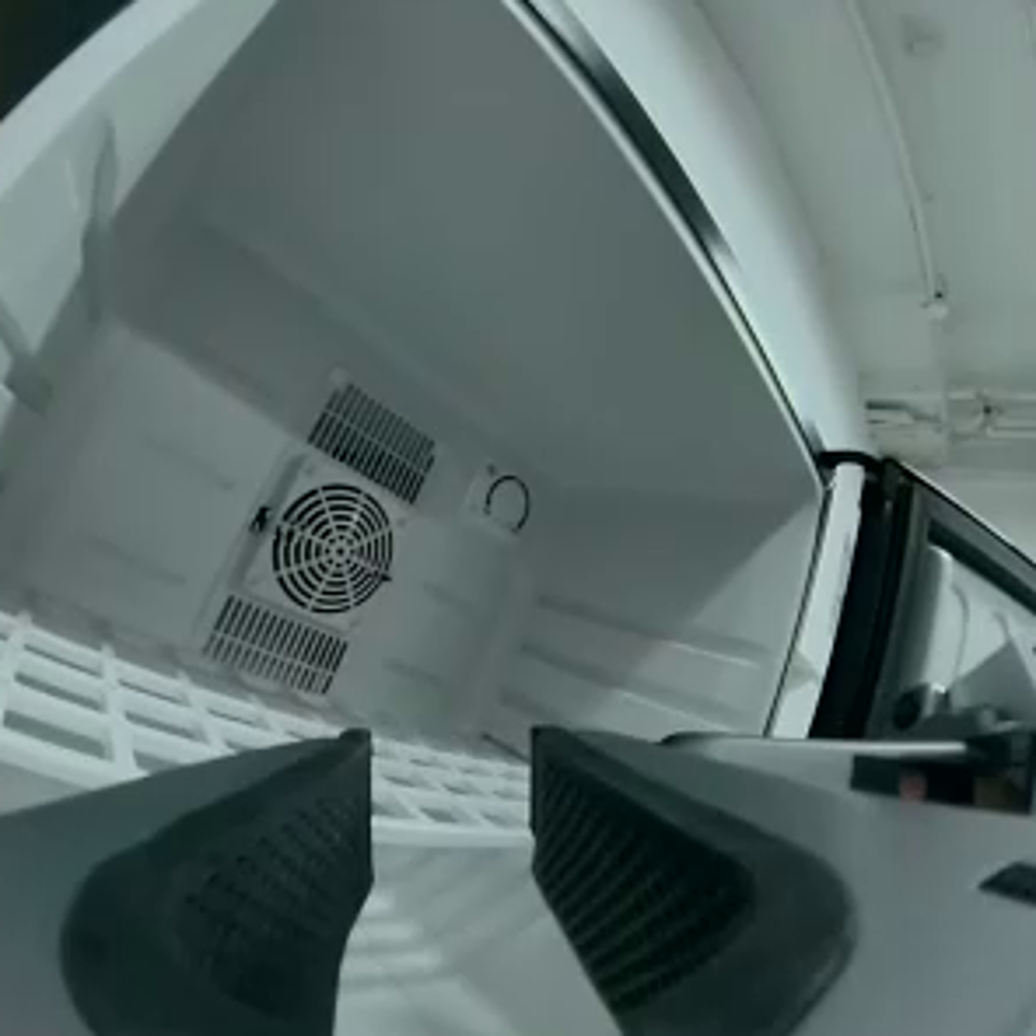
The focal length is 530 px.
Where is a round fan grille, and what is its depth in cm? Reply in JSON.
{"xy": [330, 540], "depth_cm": 32.4}
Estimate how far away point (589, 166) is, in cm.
17.0
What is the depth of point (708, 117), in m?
1.31
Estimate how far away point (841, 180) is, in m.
1.63
